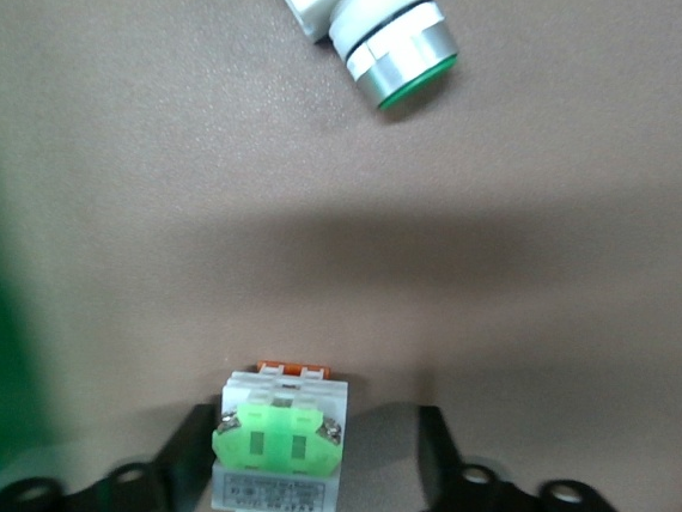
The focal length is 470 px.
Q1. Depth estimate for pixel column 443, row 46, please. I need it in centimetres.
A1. Approximately 11.5 centimetres

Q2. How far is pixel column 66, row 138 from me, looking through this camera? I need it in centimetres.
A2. Approximately 13.9 centimetres

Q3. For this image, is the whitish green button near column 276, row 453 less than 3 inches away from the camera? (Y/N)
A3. N

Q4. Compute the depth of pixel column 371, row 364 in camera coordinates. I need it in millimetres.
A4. Approximately 153 millimetres

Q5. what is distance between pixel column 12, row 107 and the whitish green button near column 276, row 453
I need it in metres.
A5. Approximately 0.128 metres

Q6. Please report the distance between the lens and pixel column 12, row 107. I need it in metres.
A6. Approximately 0.137 metres

